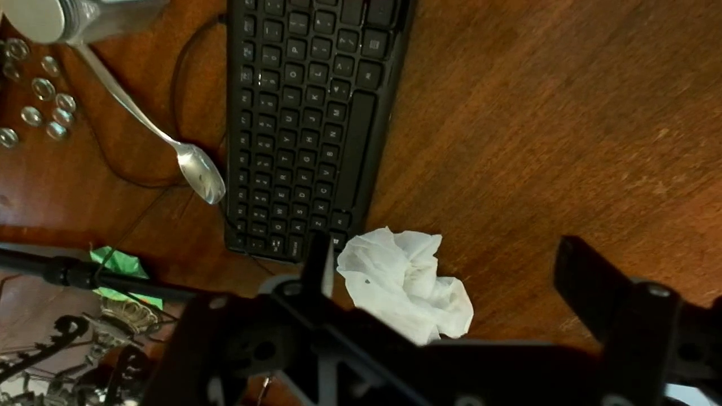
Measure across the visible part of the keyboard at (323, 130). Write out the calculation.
Actual span ~ 13.8 cm
Endpoints: (228, 129), (385, 131)
Span in the image = sqrt((385 - 228)**2 + (131 - 129)**2) = 157 px
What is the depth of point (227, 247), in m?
0.428
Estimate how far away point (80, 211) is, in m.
0.477
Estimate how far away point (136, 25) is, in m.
0.326
